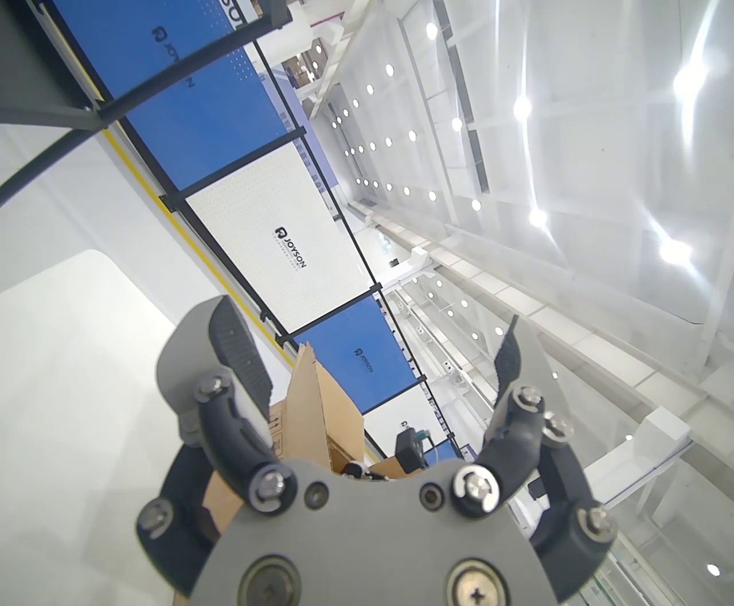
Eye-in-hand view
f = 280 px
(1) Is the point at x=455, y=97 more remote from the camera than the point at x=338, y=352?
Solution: yes
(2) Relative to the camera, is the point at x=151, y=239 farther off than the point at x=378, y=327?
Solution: no
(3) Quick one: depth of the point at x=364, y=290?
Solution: approx. 2.8 m
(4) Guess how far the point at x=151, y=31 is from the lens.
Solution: approx. 1.6 m
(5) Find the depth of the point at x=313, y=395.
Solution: approx. 0.3 m
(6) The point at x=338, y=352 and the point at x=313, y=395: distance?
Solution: approx. 2.8 m
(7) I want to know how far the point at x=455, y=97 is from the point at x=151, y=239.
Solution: approx. 9.9 m
